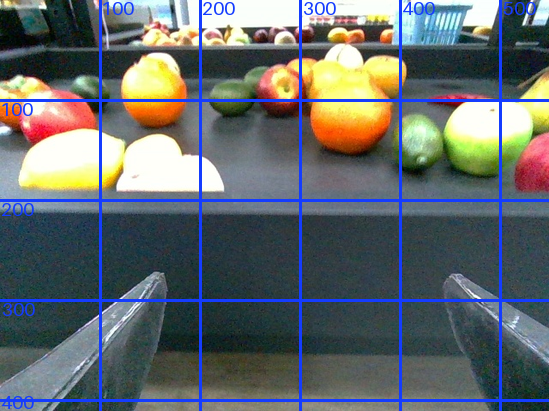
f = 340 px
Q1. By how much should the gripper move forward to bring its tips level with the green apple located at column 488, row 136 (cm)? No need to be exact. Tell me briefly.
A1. Around 25 centimeters to go.

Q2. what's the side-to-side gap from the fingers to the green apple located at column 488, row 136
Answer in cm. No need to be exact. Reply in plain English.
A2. 20 centimeters to the right to line up with the green apple located at column 488, row 136.

